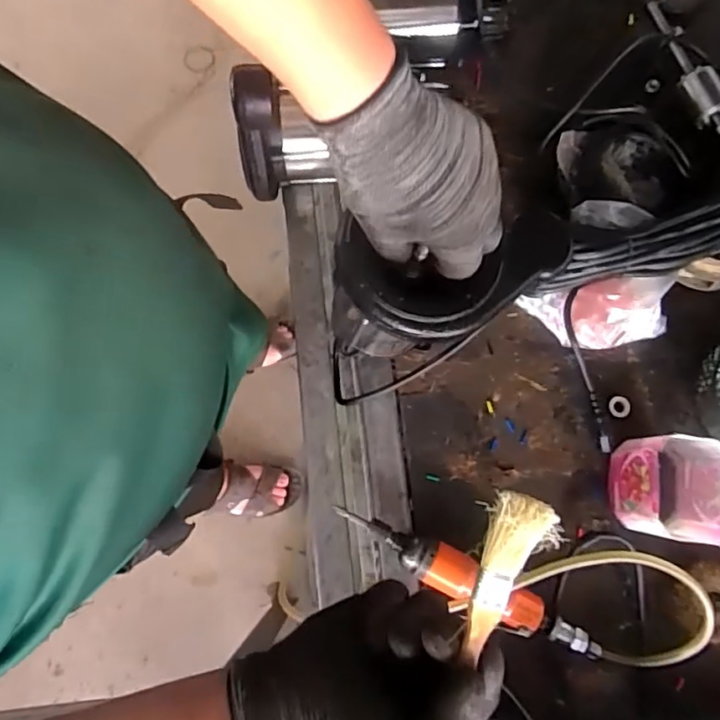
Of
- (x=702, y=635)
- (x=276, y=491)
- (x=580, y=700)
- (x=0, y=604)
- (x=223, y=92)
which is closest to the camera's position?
(x=0, y=604)

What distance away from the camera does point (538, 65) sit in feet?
2.338

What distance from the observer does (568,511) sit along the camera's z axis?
60.5cm

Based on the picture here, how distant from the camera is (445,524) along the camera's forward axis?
60.3cm

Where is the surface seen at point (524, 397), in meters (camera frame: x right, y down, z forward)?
(0.176, 0.040, 0.633)

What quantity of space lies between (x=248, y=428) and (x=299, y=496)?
0.194 m

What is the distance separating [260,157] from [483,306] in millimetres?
290

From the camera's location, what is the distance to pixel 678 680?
58.3cm

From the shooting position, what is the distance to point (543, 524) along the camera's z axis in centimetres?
31.8

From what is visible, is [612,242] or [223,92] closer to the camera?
[612,242]

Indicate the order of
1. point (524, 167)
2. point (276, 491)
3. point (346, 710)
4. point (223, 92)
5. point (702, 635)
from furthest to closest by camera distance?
point (223, 92) > point (276, 491) > point (524, 167) > point (702, 635) > point (346, 710)

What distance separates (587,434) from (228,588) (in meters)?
0.983

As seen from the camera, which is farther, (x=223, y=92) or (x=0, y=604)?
(x=223, y=92)

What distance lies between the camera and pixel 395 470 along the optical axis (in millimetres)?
613

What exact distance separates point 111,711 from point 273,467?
39.77 inches

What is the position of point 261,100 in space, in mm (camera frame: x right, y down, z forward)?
(-88, -233, 525)

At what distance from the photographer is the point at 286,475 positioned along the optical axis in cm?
136.3

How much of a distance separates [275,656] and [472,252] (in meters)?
0.267

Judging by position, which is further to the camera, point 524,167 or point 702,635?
point 524,167

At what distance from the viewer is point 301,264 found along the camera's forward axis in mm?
650

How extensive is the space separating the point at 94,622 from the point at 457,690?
1258 mm

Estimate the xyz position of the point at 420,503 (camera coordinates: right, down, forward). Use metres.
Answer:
(0.062, 0.146, 0.609)

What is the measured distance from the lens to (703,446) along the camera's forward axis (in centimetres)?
55.0
